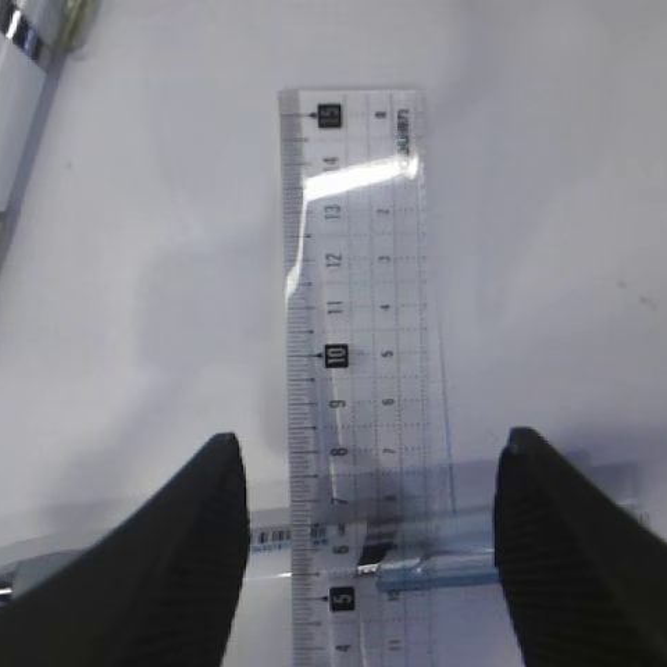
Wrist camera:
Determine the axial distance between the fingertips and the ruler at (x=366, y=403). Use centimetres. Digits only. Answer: 2.6
